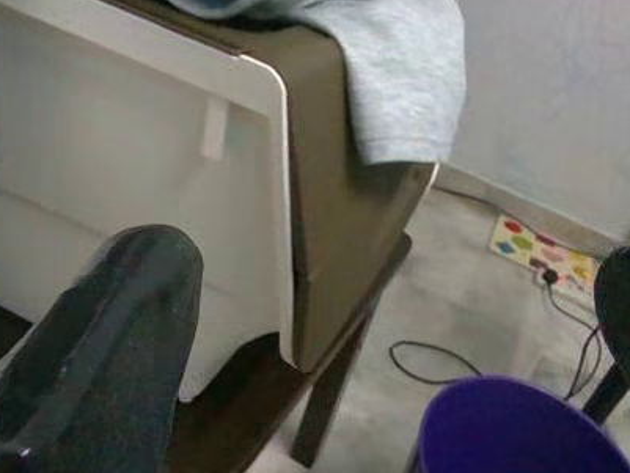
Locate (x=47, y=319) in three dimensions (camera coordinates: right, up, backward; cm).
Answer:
(-2.9, -0.9, -7.2)

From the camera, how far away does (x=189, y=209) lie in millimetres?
337

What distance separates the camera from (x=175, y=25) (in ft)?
0.947

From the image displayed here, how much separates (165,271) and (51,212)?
1.063 ft

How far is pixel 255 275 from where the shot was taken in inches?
13.69

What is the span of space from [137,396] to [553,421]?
828mm

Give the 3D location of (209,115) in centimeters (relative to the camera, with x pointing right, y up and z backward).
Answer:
(-4.8, 5.6, -29.7)

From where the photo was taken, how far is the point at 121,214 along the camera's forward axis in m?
0.359

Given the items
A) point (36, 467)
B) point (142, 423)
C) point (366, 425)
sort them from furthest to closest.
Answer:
point (366, 425) → point (142, 423) → point (36, 467)

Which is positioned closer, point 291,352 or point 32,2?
point 32,2

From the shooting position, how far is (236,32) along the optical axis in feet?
0.985

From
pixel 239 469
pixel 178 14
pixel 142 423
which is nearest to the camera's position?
pixel 142 423

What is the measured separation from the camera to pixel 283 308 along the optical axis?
349 mm

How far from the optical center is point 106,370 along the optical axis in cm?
6.7

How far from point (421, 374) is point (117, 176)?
3.072 ft

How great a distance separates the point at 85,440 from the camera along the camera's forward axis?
64mm

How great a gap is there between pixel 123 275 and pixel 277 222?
239mm

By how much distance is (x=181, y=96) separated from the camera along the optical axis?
29.7cm

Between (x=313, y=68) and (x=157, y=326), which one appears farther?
(x=313, y=68)

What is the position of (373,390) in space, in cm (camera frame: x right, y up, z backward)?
(10.3, -27.1, -112.0)

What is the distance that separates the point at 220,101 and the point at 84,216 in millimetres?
129

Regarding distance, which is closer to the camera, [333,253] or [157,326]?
[157,326]

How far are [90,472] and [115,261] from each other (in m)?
0.027
